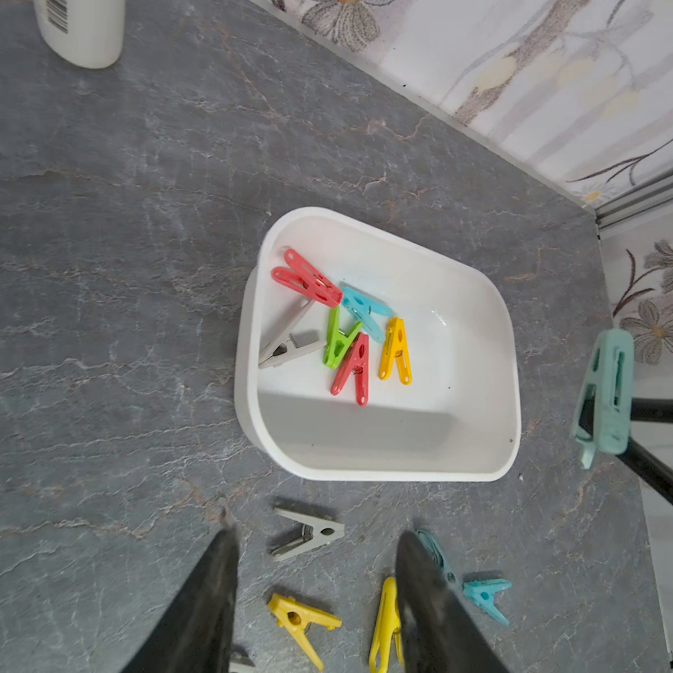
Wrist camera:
A laser rangefinder at the camera fires one pulse that strikes both the teal clothespin at pixel 605,398 and the red clothespin at pixel 302,276. Does the reflection off the teal clothespin at pixel 605,398 come back later?
no
Using a heat-style depth colormap where near is light and far is dark, would the teal clothespin at pixel 605,398 or the red clothespin at pixel 302,276 be the lighter patch? Answer the teal clothespin at pixel 605,398 or the red clothespin at pixel 302,276.
the teal clothespin
Moving from the teal clothespin at pixel 605,398 to the grey clothespin at pixel 321,531, does the horizontal pixel coordinate increase?
no
To slide the red clothespin at pixel 302,276 away from the teal clothespin at pixel 605,398, which way do I push it, left or right, from the camera's view?
left
